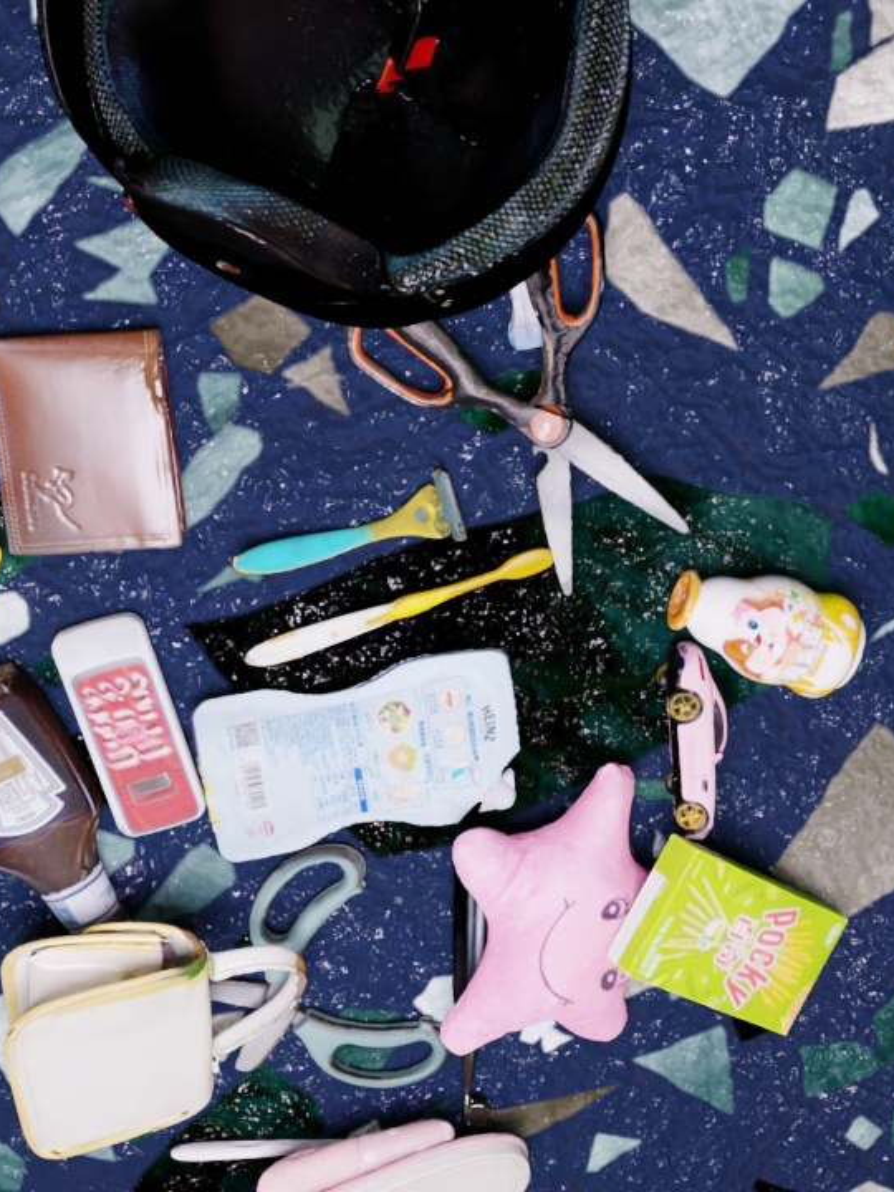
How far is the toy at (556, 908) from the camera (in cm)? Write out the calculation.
Edges: (609, 763), (592, 1041)
Real size across the line of sight ~ 16.9 cm
Size in the image = sqrt((609 - 592)**2 + (1041 - 763)**2) = 279 px
Focal length ~ 1520 px
Depth = focal length * real size / size in the image = 1520 * 16.9 / 279 = 92.1 cm
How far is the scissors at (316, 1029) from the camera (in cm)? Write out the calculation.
Edges: (343, 843), (343, 1082)
Real size across the line of sight ~ 15.1 cm
Size in the image = 1082 - 843 = 239 px
Depth = focal length * real size / size in the image = 1520 * 15.1 / 239 = 96.0 cm
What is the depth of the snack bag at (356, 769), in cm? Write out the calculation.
Edges: (202, 786), (519, 728)
Real size across the line of sight ~ 19.2 cm
Size in the image = sqrt((519 - 202)**2 + (786 - 728)**2) = 322 px
Depth = focal length * real size / size in the image = 1520 * 19.2 / 322 = 90.6 cm
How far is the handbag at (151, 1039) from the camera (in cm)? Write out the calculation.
Edges: (1, 986), (305, 986)
Real size across the line of sight ~ 18.3 cm
Size in the image = 305 - 1 = 304 px
Depth = focal length * real size / size in the image = 1520 * 18.3 / 304 = 91.5 cm
